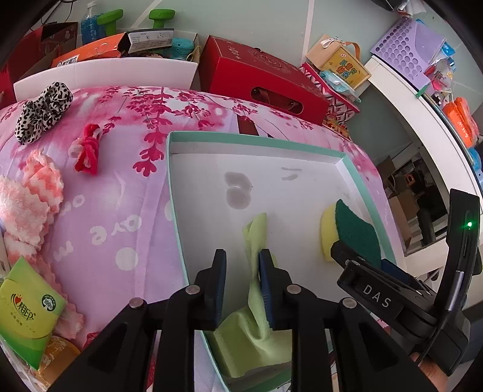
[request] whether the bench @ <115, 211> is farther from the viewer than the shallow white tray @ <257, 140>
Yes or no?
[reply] no
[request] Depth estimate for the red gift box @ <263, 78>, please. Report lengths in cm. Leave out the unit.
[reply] 33.2
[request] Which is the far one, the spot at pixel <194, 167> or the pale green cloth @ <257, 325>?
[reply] spot at pixel <194, 167>
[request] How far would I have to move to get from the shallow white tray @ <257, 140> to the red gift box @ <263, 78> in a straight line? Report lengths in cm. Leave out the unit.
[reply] 24.0
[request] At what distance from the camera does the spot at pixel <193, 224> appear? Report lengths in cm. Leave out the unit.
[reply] 15.7
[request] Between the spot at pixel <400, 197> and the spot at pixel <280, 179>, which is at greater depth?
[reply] spot at pixel <400, 197>
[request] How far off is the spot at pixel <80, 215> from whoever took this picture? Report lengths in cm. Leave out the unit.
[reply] 11.6
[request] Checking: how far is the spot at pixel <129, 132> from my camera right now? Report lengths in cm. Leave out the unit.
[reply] 17.1
